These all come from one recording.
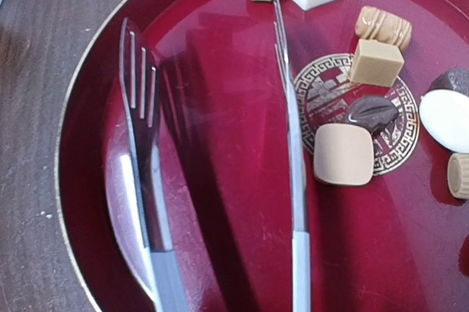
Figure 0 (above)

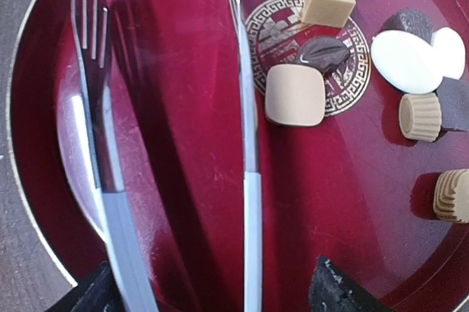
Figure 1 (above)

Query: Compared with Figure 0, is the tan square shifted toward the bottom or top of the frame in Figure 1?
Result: Top
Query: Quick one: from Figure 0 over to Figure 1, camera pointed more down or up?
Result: Down
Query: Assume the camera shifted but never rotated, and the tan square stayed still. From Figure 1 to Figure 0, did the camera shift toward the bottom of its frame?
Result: No
